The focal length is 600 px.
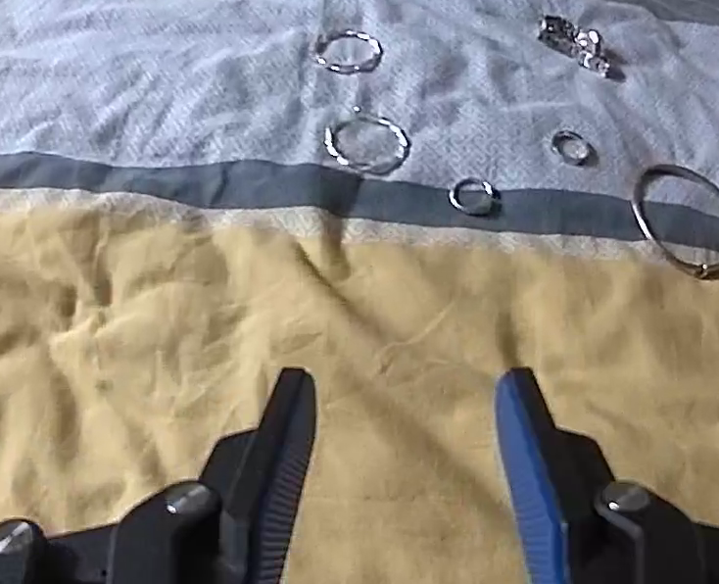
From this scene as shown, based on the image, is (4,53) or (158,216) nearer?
(158,216)

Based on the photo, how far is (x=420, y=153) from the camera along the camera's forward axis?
0.284m

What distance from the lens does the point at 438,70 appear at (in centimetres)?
31.3

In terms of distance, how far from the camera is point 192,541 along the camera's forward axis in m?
0.075

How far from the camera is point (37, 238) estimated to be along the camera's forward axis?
25.2 centimetres

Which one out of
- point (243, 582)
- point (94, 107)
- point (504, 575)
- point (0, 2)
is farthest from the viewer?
point (0, 2)

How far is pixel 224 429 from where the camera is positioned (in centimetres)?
21.1

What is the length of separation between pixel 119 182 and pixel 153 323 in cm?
8.0

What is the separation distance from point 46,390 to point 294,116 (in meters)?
0.177

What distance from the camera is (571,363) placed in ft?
0.745

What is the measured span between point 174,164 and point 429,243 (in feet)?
0.419

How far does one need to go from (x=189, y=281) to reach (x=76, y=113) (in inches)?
5.28

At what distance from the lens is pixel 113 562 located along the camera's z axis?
2.66 inches

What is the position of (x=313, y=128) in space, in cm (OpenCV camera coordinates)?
(-2.3, -8.0, 29.0)

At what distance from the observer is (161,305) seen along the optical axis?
0.239 metres

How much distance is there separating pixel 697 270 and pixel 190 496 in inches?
9.95

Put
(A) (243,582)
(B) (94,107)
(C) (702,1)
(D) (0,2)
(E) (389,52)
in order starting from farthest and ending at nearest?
(C) (702,1) → (D) (0,2) → (E) (389,52) → (B) (94,107) → (A) (243,582)

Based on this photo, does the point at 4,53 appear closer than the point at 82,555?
No

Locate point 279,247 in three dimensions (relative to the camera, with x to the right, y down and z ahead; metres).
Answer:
(-0.034, -0.019, 0.254)

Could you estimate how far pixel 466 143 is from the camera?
28.6cm

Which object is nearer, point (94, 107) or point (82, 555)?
point (82, 555)

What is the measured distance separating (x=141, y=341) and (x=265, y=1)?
0.236 m

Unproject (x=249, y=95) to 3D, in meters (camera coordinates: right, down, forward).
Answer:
(-0.059, -0.102, 0.302)
